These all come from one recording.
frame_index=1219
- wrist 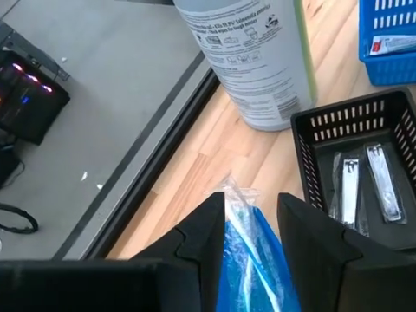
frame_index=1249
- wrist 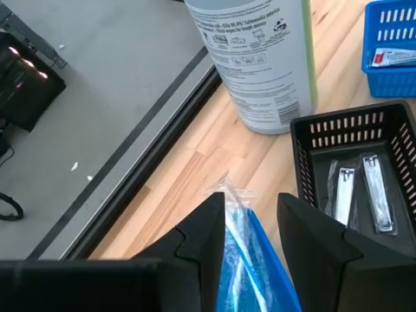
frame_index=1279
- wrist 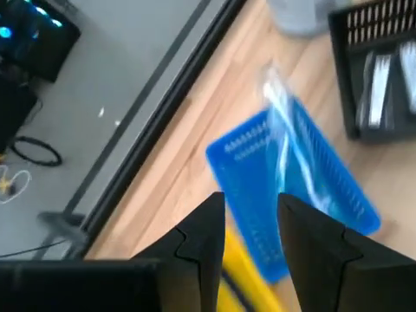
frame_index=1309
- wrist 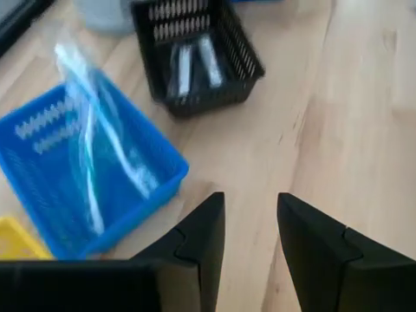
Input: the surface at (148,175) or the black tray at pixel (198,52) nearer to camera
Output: the surface at (148,175)
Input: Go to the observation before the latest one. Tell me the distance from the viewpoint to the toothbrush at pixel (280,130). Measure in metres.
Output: Close to 0.27 m.
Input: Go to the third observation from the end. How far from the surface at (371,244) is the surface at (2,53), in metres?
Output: That's roughly 2.45 m.
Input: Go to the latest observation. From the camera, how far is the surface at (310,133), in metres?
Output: Depth: 0.30 m.
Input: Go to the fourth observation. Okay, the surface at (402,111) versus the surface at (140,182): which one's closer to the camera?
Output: The surface at (140,182), by the look of it.
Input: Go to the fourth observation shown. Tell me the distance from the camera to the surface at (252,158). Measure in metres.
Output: Around 0.29 m.
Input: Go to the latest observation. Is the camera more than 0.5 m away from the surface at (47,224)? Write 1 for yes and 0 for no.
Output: 0
